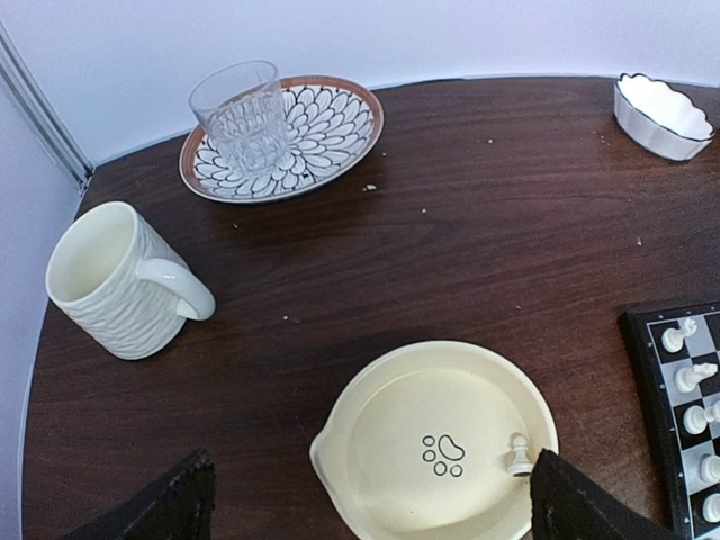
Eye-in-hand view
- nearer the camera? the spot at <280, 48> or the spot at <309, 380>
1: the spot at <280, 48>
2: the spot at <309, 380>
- 2
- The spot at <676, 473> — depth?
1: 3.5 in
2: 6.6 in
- 2
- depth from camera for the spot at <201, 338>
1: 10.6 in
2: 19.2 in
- 1
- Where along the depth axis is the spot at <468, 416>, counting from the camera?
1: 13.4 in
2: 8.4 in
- 2
